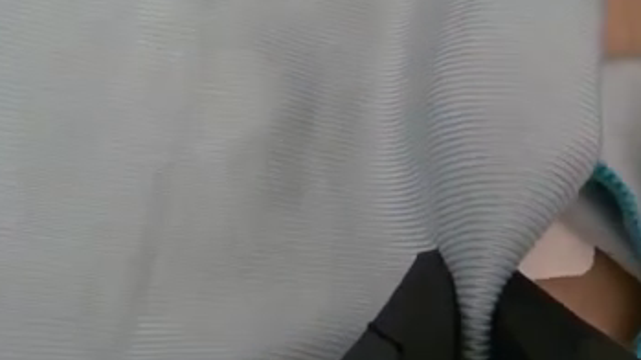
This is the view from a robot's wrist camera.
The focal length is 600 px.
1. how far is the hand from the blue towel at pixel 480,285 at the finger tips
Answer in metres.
0.020
